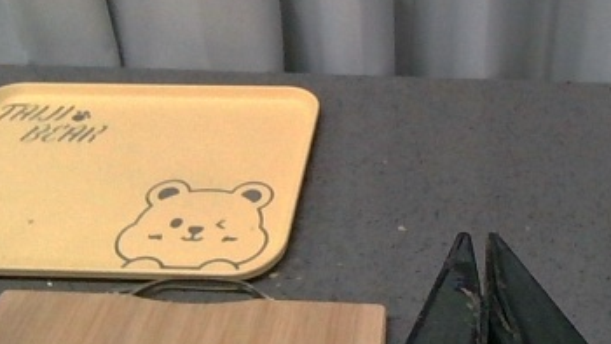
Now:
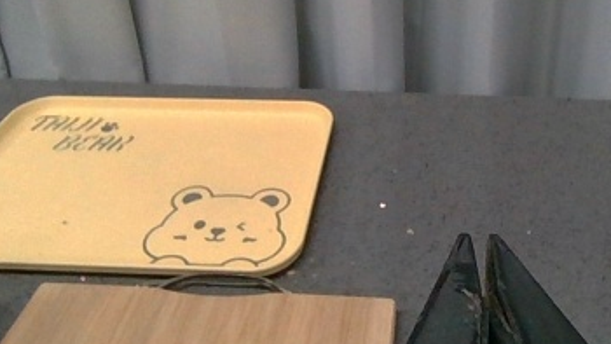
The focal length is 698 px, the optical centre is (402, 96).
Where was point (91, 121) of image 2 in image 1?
[62, 109]
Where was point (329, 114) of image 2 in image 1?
[314, 100]
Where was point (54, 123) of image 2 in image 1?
[22, 111]
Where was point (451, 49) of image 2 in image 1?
[443, 31]
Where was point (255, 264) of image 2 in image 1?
[236, 266]
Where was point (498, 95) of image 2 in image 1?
[493, 78]
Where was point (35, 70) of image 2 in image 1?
[3, 55]
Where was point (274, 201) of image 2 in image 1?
[257, 196]
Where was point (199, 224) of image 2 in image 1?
[176, 222]
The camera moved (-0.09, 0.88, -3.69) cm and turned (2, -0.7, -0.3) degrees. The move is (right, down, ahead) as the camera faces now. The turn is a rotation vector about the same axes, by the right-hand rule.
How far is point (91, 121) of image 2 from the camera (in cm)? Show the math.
Same point in image 1: (62, 109)
Lens distortion: small
Corrected for the turn = (62, 109) rotated by (-2, 0.7, 0.3) degrees = (72, 132)
Parallax in x = 72 − 91 = -19 px
Pixels from centre = 72 − 402 = -330 px
Depth = (focal length × move right − pixels from centre × move ahead) / parallax = (698 × (-0.09) − (-330) × (-3.69)) / (-19) = (-62.82 − 1217.7) / (-19) = -1280.52 / (-19) = 67.4 cm
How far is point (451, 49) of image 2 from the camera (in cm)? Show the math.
Same point in image 1: (443, 31)
Lens distortion: small
Corrected for the turn = (443, 31) rotated by (-2, 0.7, 0.3) degrees = (452, 56)
Parallax in y = 56 − 49 = 7 px, too small to triangulate
Depth ≈ 71.9 cm
